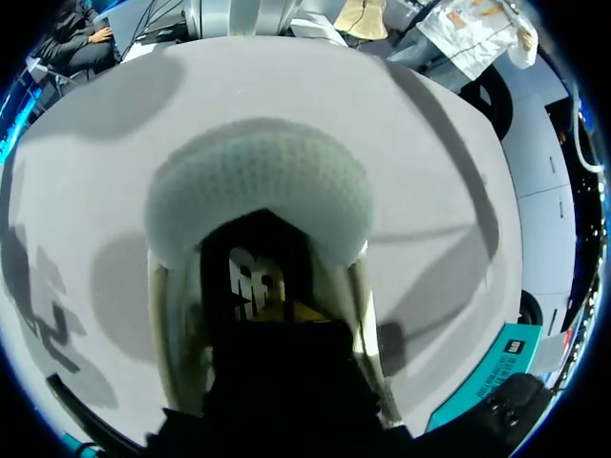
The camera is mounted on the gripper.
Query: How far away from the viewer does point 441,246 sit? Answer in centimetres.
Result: Roughly 19.6 cm.
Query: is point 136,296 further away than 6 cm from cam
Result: Yes.
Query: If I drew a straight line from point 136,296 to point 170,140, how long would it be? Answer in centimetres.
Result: Roughly 12.6 cm.
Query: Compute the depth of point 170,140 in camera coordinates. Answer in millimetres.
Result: Roughly 130 mm.
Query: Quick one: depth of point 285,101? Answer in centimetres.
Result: Roughly 16.3 cm.
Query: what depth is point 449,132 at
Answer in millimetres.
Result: Roughly 244 mm.
